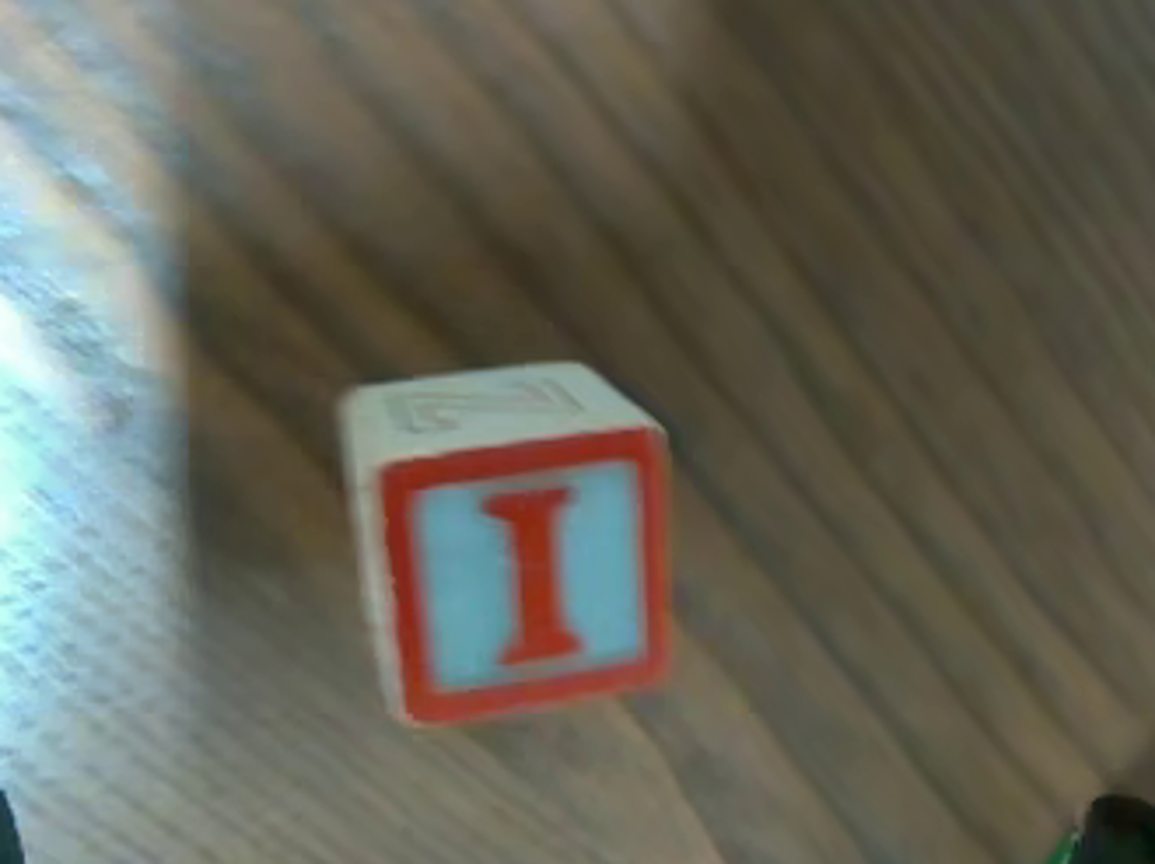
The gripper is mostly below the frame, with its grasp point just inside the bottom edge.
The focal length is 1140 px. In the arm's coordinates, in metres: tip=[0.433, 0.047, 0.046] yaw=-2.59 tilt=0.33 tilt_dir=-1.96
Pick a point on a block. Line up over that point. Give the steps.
Block: pixel (505, 459)
Going straight down, the gripper lands at: (460, 708)
Offset right in the picture ≈ 0.005 m
Offset up in the picture ≈ 0.027 m
Picture right, in the arm's axes = (cos(yaw), sin(yaw)) = (cos(-2.59), sin(-2.59)) = (-0.852, -0.524)
Picture up, in the arm's axes = (-sin(yaw), cos(yaw)) = (0.524, -0.852)
Move = offset right · picture right + offset up · picture up = 0.005 · (-0.852, -0.524) + 0.027 · (0.524, -0.852) = (0.010, -0.026) m
Goal = tip + move = (0.433, 0.047) + (0.010, -0.026) = (0.443, 0.021) m
Distance to move = √(0.010² + (-0.026)²) = 0.028 m
Lined up before moving (within 0.02 m)? 0.028 ≥ 0.02, so no
